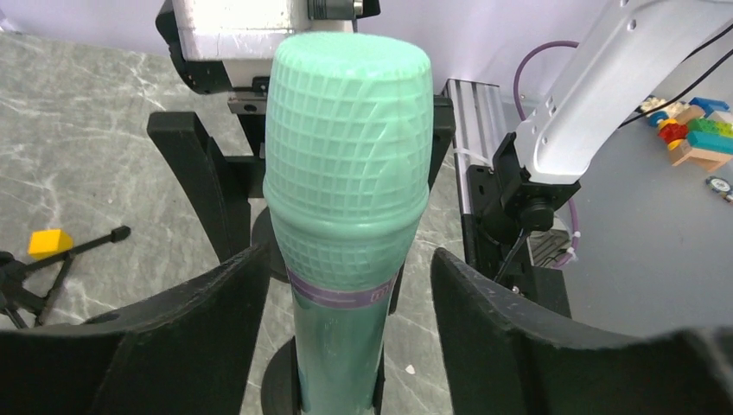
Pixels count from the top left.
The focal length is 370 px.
Which is nearer in depth, the point at (347, 384) or the point at (296, 247)?
point at (296, 247)
The point at (584, 146) is how far from the camera, in cm? Leave out the unit.
32
What distance is the point at (40, 229) from the camera at, in cm? Leave out the unit.
41
The point at (427, 214): how much farther than the point at (295, 276), in cm? Leave out the unit.
38
What's the z-distance of the point at (55, 67) from the camera, in cm? Leave out the unit.
53
If you measured straight from the point at (55, 67) to the point at (40, 229) with a ruler, what would you get, in cm? Leave out the unit.
27
How much distance lies between the point at (427, 214) and the point at (296, 247), point to point, in cm? Leave out the unit.
41
